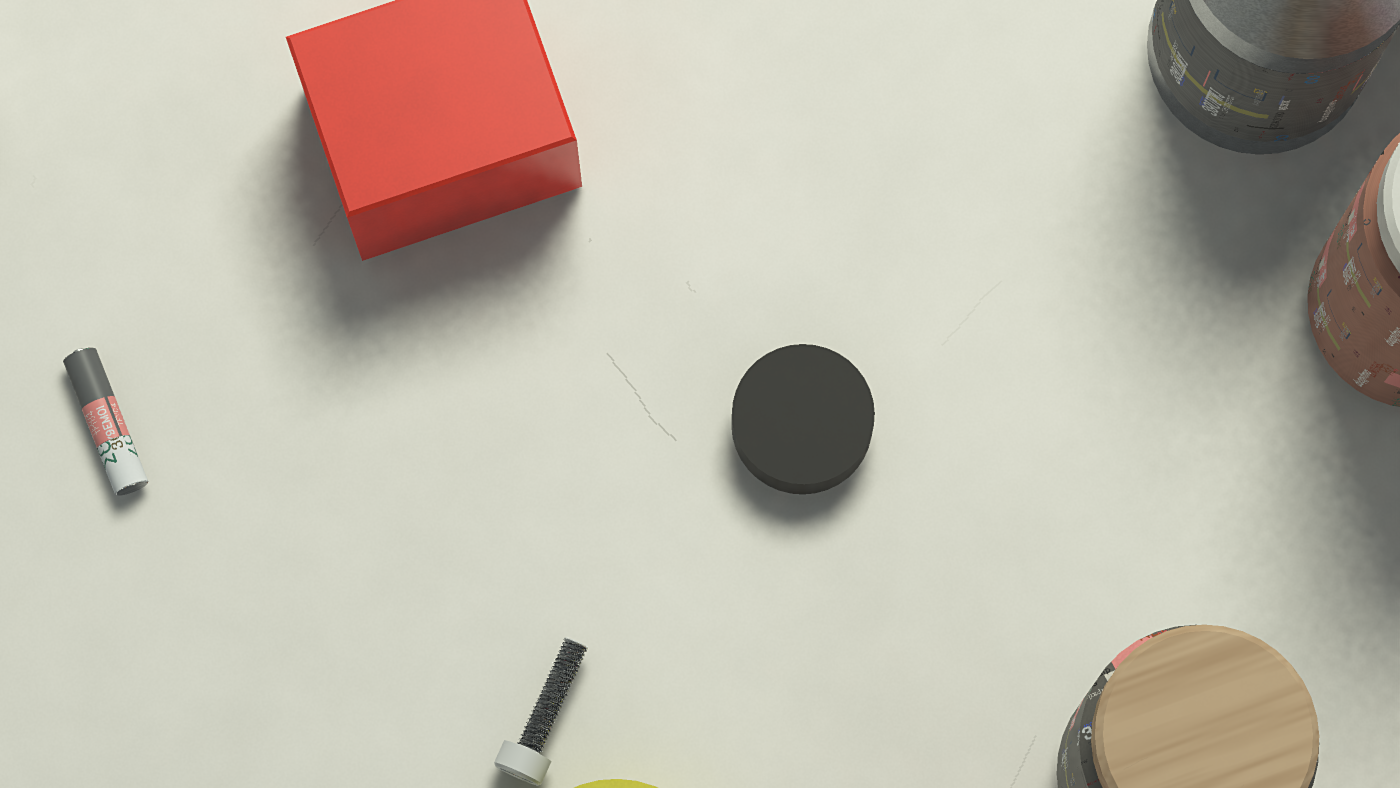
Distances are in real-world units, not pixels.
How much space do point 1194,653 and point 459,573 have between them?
0.756ft

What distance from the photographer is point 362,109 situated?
1.18 meters

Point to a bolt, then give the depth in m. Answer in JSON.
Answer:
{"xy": [542, 719], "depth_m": 1.192}

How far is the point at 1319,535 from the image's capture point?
121.3cm

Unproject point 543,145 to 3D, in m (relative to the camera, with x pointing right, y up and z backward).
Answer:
(-0.045, 0.071, -1.180)

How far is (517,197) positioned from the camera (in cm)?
122.0

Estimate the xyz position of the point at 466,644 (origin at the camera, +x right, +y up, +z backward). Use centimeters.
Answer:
(-6.9, -7.4, -120.7)

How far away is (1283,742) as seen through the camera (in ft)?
3.61

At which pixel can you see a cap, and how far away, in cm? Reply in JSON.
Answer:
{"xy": [802, 419], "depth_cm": 120.3}

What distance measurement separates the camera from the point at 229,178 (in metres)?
1.24

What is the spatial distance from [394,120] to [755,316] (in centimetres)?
12.7

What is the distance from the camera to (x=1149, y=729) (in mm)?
1102

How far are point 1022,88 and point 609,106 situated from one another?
12.5 centimetres

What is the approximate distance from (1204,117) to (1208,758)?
8.49 inches

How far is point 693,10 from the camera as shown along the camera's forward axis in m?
1.25

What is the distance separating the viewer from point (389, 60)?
3.888 feet
